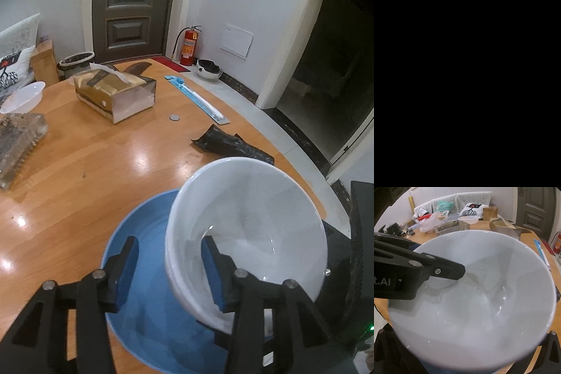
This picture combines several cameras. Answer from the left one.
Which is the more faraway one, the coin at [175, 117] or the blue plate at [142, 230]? the coin
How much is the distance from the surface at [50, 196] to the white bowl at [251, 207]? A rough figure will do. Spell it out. twenty-five centimetres
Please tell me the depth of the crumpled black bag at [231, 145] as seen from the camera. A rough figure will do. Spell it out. twenty-six centimetres
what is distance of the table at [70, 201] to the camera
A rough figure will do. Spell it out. twenty centimetres
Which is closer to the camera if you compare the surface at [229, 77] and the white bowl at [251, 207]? the white bowl at [251, 207]
